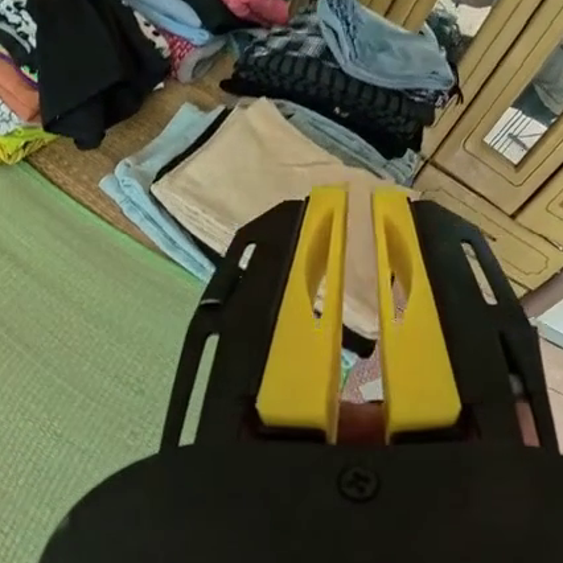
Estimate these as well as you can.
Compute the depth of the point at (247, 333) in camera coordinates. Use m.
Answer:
0.083
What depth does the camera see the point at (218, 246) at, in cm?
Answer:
61.8
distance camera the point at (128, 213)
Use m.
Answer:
0.631
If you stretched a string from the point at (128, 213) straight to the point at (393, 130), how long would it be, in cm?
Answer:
58.9
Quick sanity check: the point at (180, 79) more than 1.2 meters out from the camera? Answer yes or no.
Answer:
No
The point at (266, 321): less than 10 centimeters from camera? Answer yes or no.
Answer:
Yes
